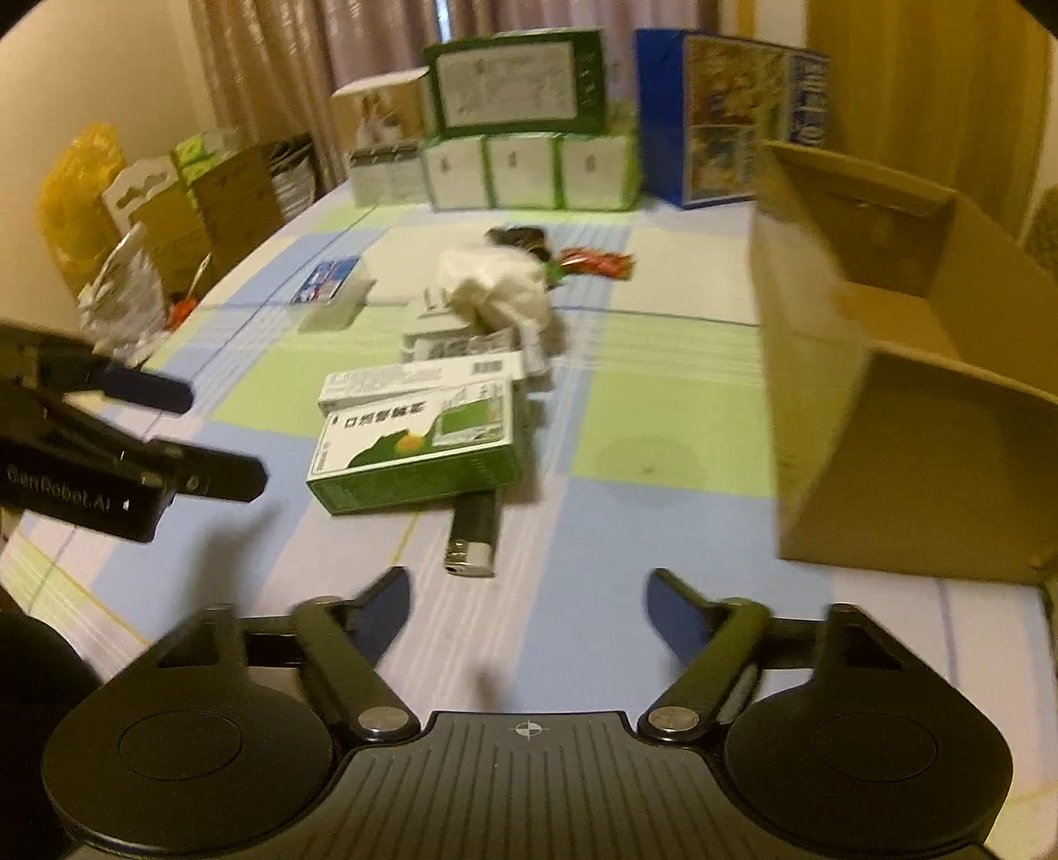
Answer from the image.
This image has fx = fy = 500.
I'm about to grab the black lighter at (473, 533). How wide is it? 2.4 centimetres.
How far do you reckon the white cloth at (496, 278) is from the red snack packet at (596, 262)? 13.4 centimetres.
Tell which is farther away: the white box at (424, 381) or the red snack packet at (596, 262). The red snack packet.
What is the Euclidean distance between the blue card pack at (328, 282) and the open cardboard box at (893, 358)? 43.7 centimetres.
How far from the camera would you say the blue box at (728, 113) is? 44.0 centimetres.
